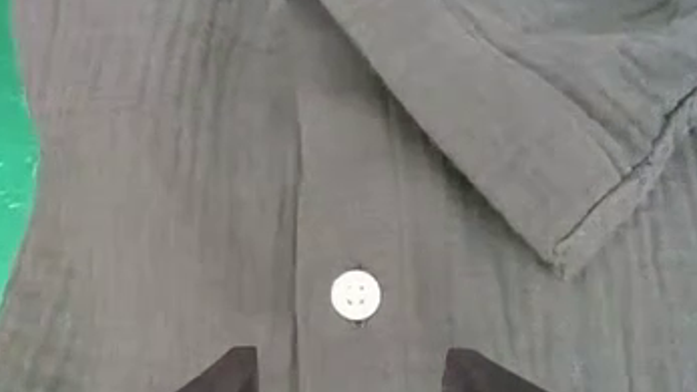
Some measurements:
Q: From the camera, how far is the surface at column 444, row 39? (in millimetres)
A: 166
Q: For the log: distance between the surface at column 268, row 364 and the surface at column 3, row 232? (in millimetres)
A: 122
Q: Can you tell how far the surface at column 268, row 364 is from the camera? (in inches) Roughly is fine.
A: 6
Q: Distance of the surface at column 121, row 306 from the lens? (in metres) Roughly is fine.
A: 0.16
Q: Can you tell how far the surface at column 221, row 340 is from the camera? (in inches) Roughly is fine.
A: 6
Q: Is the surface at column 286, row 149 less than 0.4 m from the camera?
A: yes
